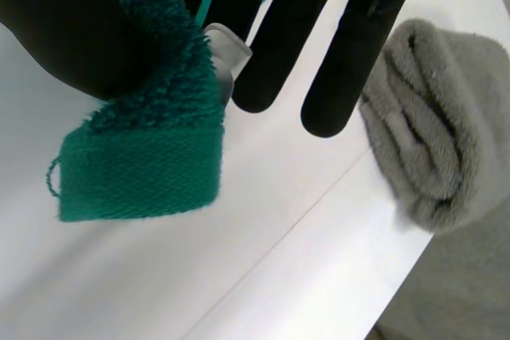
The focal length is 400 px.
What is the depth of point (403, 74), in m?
0.352
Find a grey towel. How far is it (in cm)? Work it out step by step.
Location: (448, 136)
Edge pixels: (428, 22), (449, 232)
Apparent span = sqrt((449 - 428)^2 + (232 - 22)^2) = 211 px
True span ≈ 17.9 cm
Distance from the camera = focal length * true span / apparent span = 400 * 17.9 / 211 = 33.9 cm
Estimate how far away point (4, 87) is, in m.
0.227
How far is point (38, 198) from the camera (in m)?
0.229
